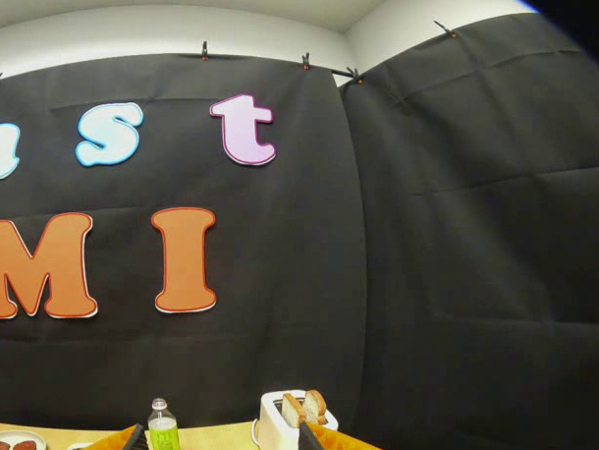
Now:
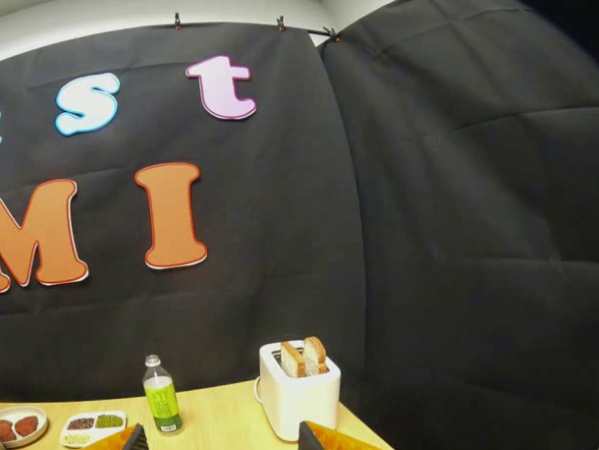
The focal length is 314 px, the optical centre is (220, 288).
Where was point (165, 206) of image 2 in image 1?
[178, 251]
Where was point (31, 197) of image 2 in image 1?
[45, 228]
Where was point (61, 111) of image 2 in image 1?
[82, 139]
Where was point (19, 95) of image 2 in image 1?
[40, 115]
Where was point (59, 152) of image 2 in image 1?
[77, 183]
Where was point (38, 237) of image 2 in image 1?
[49, 269]
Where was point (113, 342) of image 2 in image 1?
[117, 378]
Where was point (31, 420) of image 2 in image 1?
[30, 444]
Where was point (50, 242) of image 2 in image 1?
[61, 275]
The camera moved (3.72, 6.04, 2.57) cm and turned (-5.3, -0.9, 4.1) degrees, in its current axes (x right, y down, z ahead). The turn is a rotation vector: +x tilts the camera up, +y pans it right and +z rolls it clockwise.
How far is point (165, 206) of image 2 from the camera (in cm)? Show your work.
Match in image 1: (178, 251)
Lens distortion: too large to triangulate
Depth by eye ≈ 80.7 cm
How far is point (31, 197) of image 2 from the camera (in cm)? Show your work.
Match in image 1: (45, 228)
Lens distortion: too large to triangulate
Depth by eye ≈ 72.8 cm
